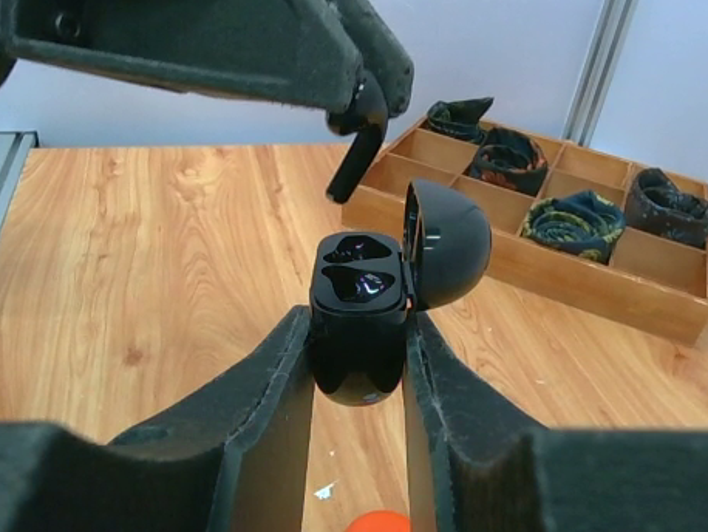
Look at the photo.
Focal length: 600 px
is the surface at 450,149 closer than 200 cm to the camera yes
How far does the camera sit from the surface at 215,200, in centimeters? Roughly 63.1 cm from the viewpoint.
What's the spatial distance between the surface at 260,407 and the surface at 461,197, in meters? They're about 0.067 m apart.
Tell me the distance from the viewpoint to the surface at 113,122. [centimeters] Roughly 71.8 cm from the viewpoint.
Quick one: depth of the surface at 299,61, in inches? Roughly 4.7 in.
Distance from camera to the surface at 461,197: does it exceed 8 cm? yes
